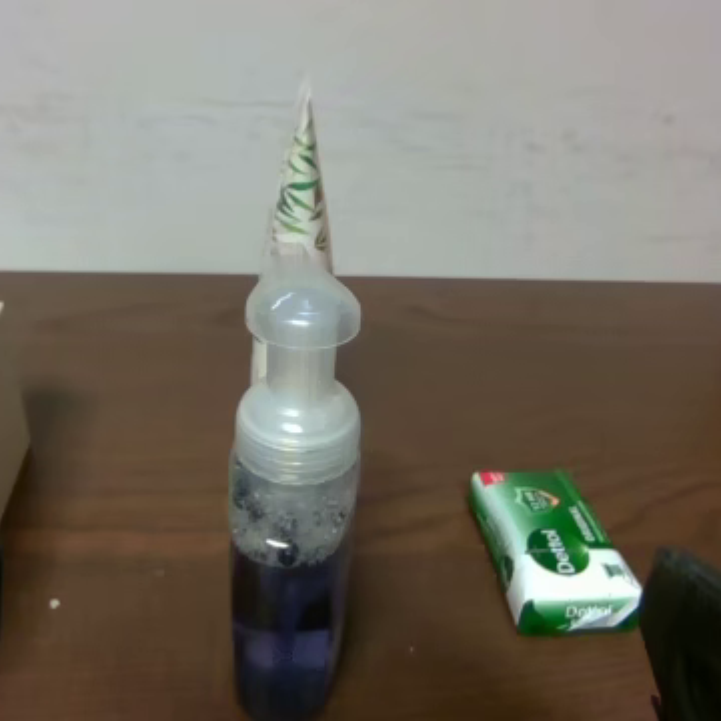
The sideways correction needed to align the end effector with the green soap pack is 109 millimeters right.
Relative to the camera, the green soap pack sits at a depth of 280 millimeters.
